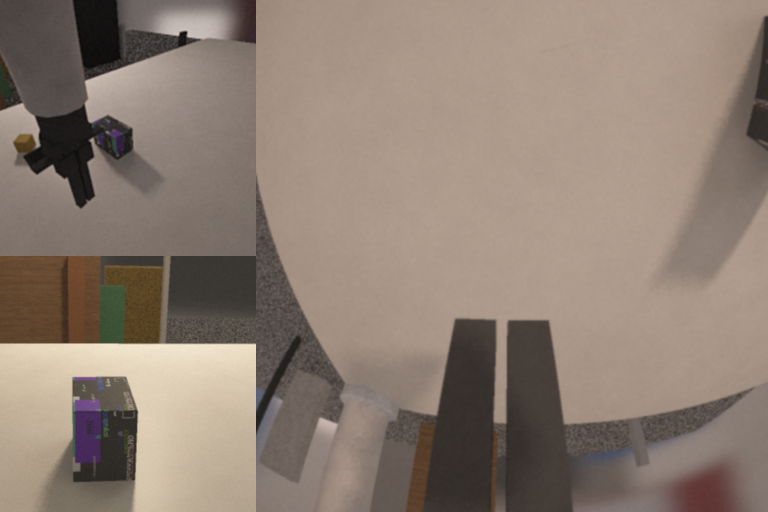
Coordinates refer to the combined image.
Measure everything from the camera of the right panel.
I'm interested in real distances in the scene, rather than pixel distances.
**Question:** What's the distance between the spot at x=702, y=400 and the spot at x=690, y=371?
**Answer:** Approx. 20.1 centimetres

**Question:** Camera-to-spot at x=304, y=58 range?
**Answer:** Approx. 8.2 centimetres

**Question:** Give me the range from the camera to the spot at x=702, y=400.
**Answer:** Approx. 35.5 centimetres

**Question:** how about the spot at x=377, y=178, is it farther than 9 centimetres from the camera
Answer yes or no.
**Answer:** Yes

